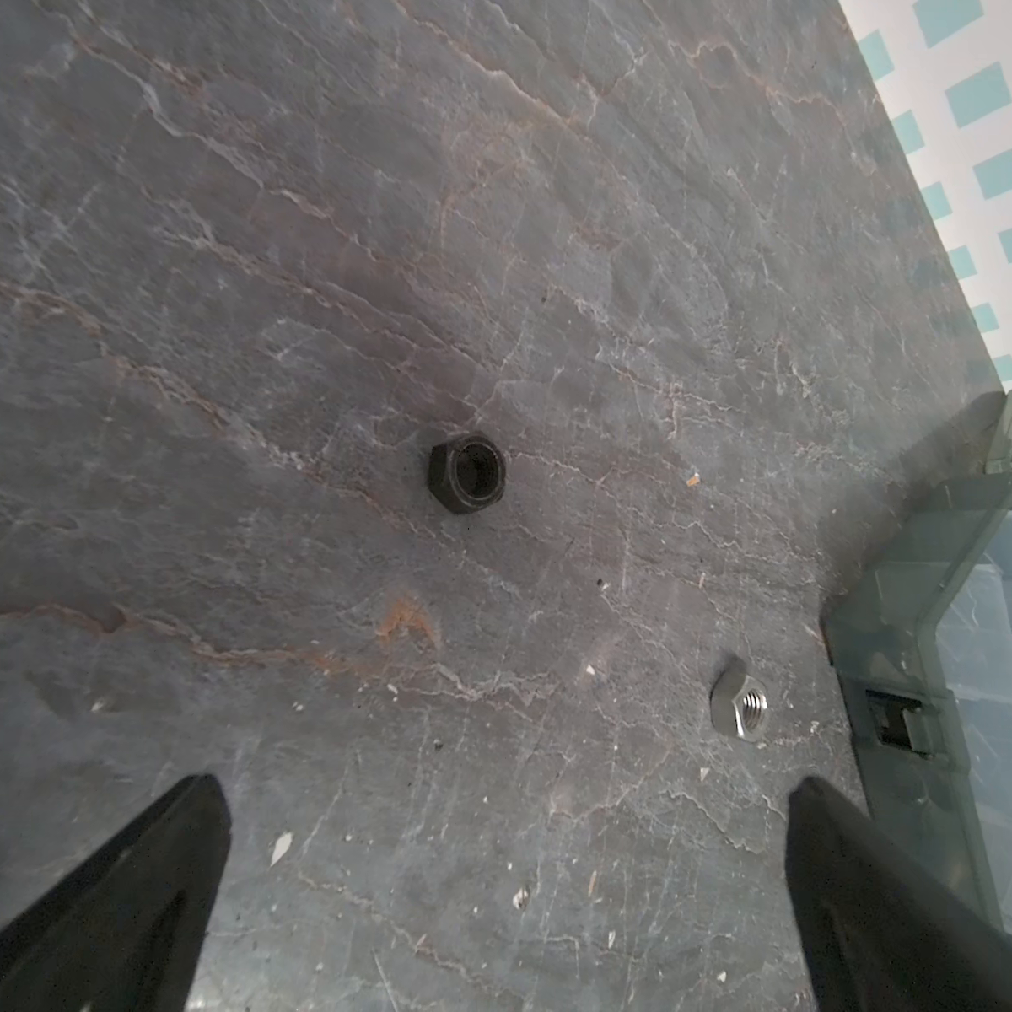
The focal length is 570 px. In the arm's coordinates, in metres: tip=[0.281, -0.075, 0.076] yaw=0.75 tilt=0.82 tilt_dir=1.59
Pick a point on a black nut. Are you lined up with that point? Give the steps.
Black nut: pixel (468, 473)
Going straight down, the gripper lands at: (342, 719)
Gap right in the image ≈ 0.036 m
Gap up in the image ≈ 0.064 m
Image right, in the arm's axes = (cos(yaw), sin(yaw)) = (cos(0.75), sin(0.75)) = (0.732, 0.682)
Image up, in the arm's axes = (-sin(yaw), cos(yaw)) = (-0.682, 0.732)
Move = gap right · image right + gap up · image up = 0.036 · (0.732, 0.682) + 0.064 · (-0.682, 0.732) = (-0.017, 0.071) m
Target = tip + move = (0.281, -0.075) + (-0.017, 0.071) = (0.264, -0.004) m
Length of the move = √((-0.017)² + 0.071²) = 0.073 m
Lined up (within 0.02 m)? 0.073 ≥ 0.02, so no
